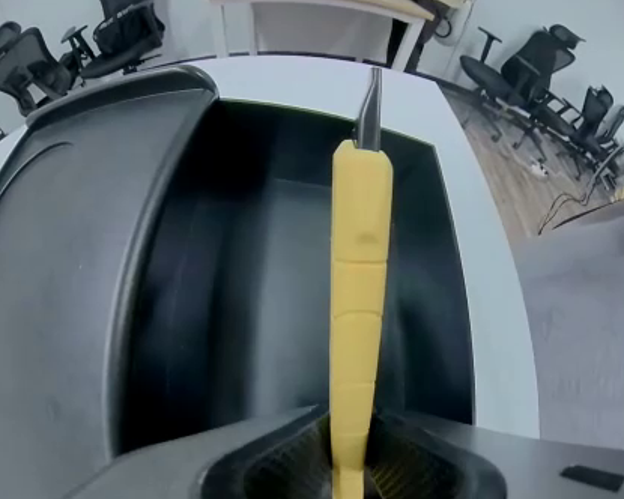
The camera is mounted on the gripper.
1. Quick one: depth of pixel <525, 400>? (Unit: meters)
0.109
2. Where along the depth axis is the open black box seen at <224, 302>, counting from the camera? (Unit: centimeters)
12.2
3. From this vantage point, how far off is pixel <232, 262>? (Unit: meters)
0.132
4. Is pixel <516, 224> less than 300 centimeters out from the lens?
yep
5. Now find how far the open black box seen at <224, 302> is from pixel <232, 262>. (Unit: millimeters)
24
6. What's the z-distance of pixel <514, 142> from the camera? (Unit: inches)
68.2
